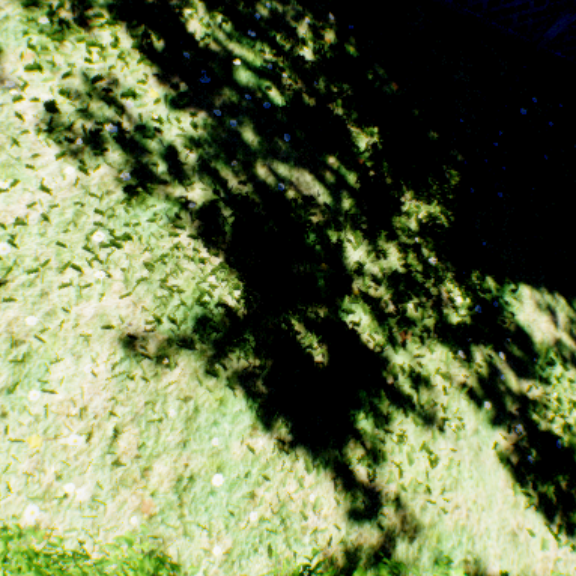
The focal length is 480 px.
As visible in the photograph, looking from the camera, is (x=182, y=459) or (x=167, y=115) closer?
(x=182, y=459)

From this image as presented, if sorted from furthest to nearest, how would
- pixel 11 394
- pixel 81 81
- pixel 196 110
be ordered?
pixel 196 110 > pixel 81 81 > pixel 11 394

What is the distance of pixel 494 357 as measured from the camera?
513 cm

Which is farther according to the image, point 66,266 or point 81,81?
point 81,81

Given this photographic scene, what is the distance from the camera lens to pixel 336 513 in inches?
154

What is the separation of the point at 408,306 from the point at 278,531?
92.7 inches

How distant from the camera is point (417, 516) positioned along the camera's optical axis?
421 cm

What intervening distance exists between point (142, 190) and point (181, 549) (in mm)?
2677

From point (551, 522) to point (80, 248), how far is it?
16.1ft

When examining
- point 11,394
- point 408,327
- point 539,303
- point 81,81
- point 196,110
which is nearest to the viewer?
point 11,394

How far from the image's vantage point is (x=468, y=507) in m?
4.45

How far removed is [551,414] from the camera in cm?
522

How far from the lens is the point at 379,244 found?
4945 millimetres

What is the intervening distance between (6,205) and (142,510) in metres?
2.39

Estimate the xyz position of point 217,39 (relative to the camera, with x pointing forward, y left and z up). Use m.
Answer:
(4.87, 0.75, 2.63)

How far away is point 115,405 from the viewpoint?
3.46 m

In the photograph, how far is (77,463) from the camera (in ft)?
10.7

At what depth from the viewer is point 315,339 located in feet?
13.7

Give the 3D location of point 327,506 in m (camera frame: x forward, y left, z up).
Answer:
(3.91, -0.30, -1.67)

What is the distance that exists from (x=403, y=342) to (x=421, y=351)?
25cm

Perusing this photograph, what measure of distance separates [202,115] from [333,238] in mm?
1743

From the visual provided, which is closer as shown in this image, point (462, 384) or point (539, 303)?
point (462, 384)

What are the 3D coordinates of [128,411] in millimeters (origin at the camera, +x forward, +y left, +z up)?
(3490, 1134, -859)
